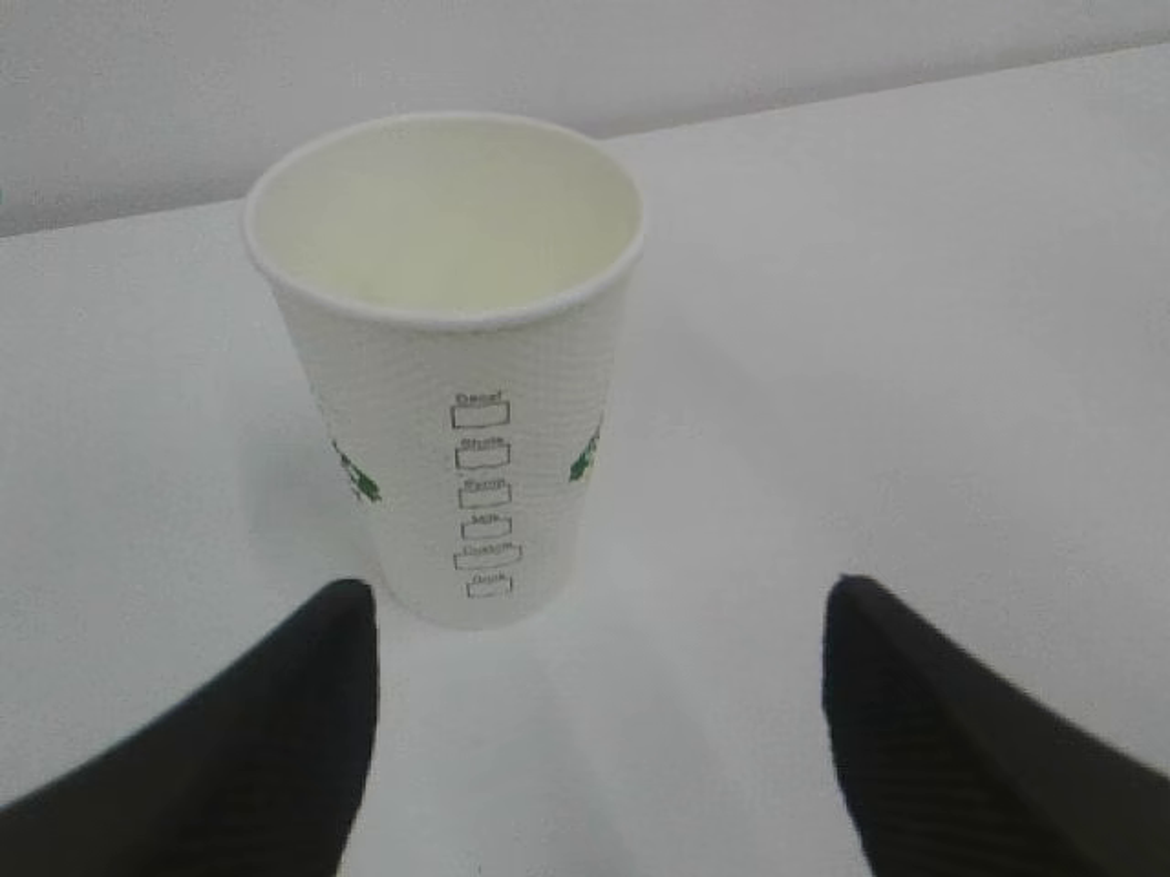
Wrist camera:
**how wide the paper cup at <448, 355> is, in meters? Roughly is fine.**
0.07 m

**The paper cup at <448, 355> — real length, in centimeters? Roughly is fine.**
12 cm

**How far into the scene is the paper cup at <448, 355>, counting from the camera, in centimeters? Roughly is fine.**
17 cm

